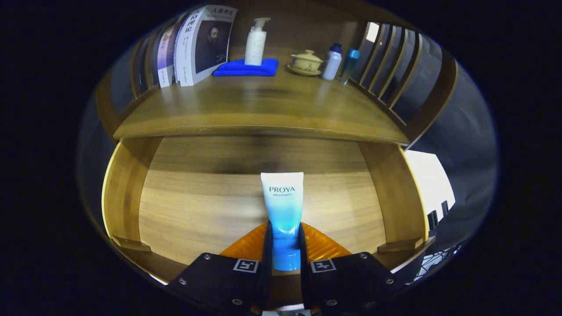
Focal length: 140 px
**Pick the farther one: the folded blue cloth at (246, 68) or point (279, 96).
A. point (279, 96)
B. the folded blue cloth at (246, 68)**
B.

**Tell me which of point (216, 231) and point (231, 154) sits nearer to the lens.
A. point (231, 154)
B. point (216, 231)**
B.

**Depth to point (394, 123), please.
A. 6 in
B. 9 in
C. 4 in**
B.

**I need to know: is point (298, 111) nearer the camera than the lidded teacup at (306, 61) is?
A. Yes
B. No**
A.

